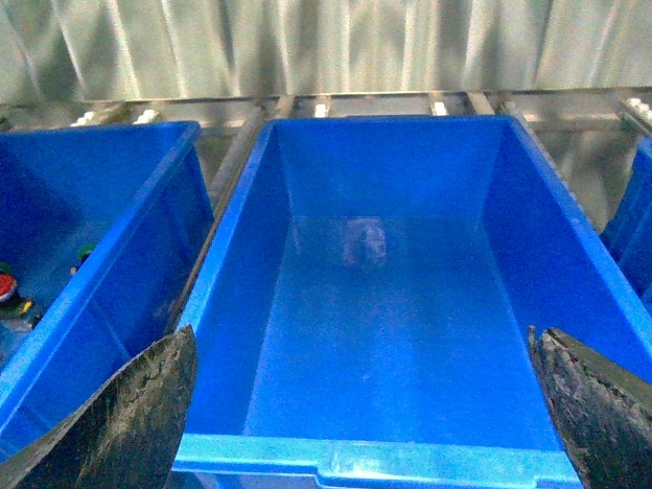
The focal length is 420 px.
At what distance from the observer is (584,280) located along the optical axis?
1.226 feet

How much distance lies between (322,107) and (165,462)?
3.255ft

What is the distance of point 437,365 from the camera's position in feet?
1.604

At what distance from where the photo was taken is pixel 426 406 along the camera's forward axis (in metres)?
0.446

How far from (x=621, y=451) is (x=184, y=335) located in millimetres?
90

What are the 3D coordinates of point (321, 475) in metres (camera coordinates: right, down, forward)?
(-0.003, 0.127, 0.225)

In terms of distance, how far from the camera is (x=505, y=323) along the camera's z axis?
53.2 centimetres

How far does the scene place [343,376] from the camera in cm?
48.4

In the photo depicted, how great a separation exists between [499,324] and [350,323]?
0.192m

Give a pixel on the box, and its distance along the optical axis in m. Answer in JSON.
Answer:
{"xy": [369, 458], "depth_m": 0.226}

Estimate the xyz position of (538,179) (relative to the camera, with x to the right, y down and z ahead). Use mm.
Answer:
(253, -78, 491)

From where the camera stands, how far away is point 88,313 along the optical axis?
36.0cm

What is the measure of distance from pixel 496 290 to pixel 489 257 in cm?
6.9

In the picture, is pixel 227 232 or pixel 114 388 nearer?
pixel 114 388

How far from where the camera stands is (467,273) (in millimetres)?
614

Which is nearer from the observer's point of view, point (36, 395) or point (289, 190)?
point (36, 395)

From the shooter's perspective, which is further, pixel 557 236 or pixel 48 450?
pixel 557 236

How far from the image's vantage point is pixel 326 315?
56.5cm
